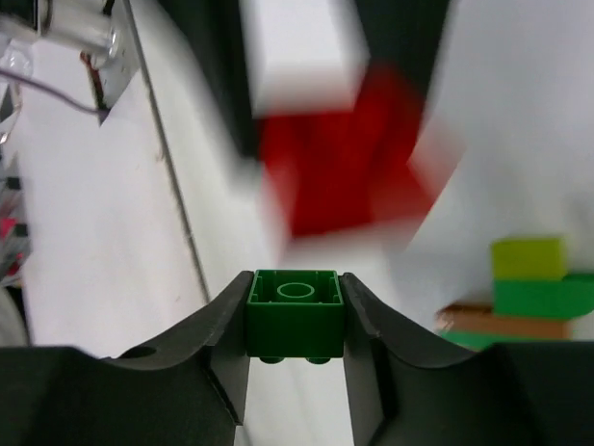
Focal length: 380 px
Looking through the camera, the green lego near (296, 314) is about 0.115 m away.
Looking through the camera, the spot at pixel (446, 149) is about 0.237 m away.
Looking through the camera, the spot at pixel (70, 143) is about 0.623 m away.
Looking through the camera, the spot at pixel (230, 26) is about 0.063 m away.
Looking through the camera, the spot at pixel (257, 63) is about 0.344 m away.
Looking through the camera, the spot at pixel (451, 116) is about 0.235 m away.
